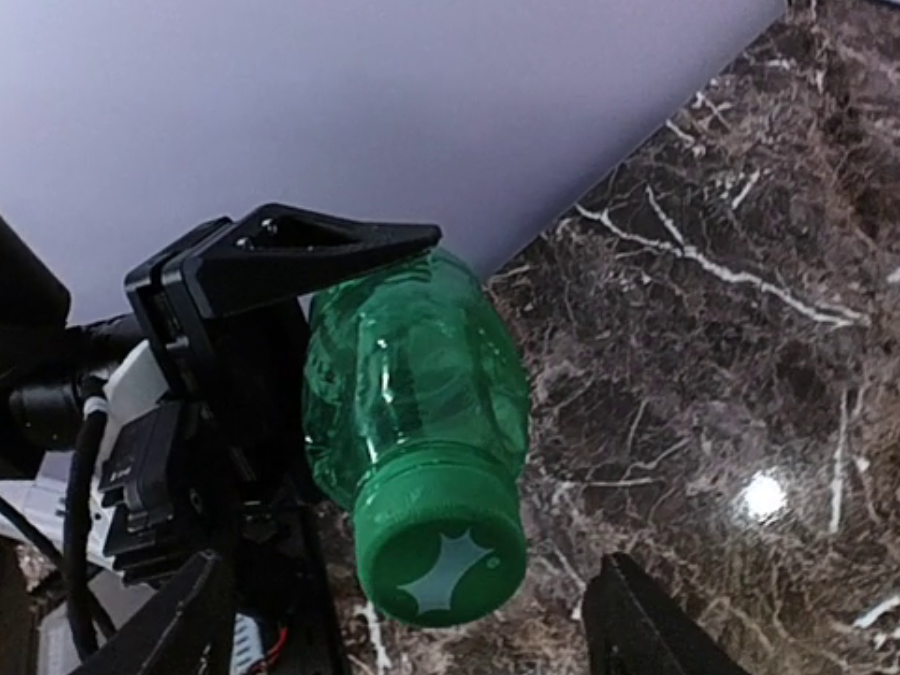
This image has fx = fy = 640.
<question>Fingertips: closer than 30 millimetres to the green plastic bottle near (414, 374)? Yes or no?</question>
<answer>No.</answer>
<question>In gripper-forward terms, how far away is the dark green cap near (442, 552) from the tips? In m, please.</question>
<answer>0.006</answer>
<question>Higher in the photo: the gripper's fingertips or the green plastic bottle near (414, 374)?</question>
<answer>The green plastic bottle near (414, 374).</answer>
